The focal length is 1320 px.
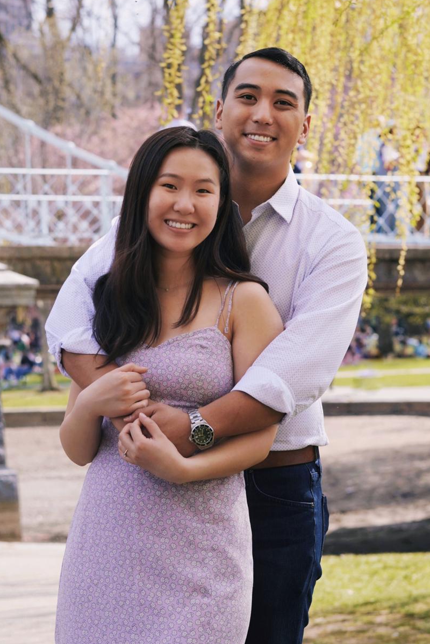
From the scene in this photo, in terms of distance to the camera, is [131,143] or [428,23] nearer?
[428,23]

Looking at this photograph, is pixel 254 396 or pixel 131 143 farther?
pixel 131 143

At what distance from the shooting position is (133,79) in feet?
90.2

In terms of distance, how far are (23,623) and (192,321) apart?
4.05 m

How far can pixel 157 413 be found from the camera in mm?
2201

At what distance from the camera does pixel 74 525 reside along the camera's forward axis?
232 centimetres

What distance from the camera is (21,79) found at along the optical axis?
85.6 feet

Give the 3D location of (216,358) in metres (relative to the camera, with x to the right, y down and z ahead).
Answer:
(0.00, 0.06, 2.28)

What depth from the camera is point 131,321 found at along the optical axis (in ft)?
7.48

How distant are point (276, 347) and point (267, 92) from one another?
55 cm

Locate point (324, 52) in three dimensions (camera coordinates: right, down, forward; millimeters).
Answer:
(343, -846, 4136)

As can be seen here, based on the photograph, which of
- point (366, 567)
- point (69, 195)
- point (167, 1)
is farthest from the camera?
point (69, 195)

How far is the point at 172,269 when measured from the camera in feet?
7.72

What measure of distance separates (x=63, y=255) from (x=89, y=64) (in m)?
10.1

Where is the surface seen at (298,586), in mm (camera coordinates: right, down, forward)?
(157, 497, 2493)

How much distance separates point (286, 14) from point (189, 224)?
72.6 inches

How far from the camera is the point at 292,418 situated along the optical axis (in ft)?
8.24

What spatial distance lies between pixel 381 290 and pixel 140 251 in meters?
12.6

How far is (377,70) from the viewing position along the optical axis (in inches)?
166

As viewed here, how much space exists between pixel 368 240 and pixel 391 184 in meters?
0.70

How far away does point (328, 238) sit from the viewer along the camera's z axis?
8.26ft

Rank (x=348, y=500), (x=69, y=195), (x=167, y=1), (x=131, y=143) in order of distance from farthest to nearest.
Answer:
(x=131, y=143)
(x=348, y=500)
(x=69, y=195)
(x=167, y=1)
